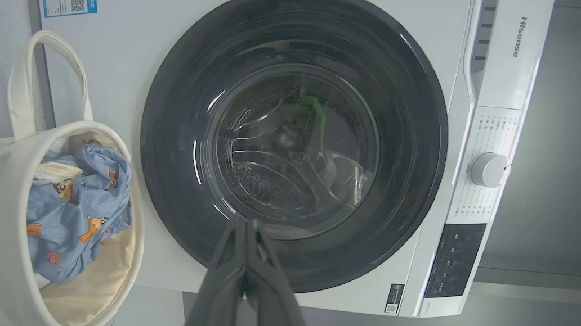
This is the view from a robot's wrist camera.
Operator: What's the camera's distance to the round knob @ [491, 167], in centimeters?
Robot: 45.1 cm
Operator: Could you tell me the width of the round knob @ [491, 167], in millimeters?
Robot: 66 mm
